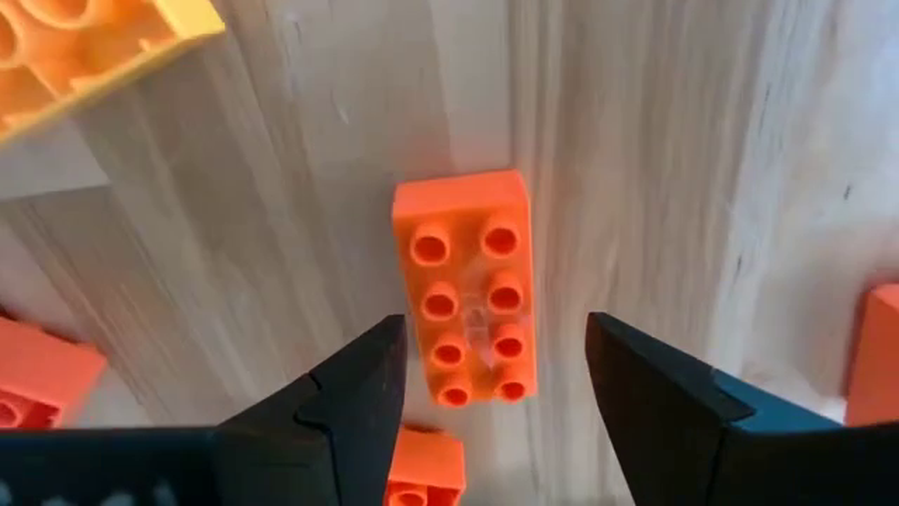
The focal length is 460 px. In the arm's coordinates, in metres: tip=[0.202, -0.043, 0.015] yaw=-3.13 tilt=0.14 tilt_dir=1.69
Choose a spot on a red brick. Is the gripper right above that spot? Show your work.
Red brick: at (468, 287)
Spot straight below the gripper: (496, 315)
Offset right in the picture ≈ -0.008 m
Offset up in the picture ≈ 0.008 m
Picture right, in the arm's axes = (cos(yaw), sin(yaw)) = (cos(-3.13), sin(-3.13)) = (-1.000, -0.012)
Picture up, in the arm's axes = (-sin(yaw), cos(yaw)) = (0.012, -1.000)
Move = offset right × picture right + offset up × picture up = -0.008 × (-1.000, -0.012) + 0.008 × (0.012, -1.000) = (0.008, -0.008) m
Goal = tip + move = (0.202, -0.043) + (0.008, -0.008) = (0.210, -0.051) m
Distance to move = √(0.008² + (-0.008)²) = 0.011 m
Lined up (within 0.02 m)? 0.011 < 0.02, so yes
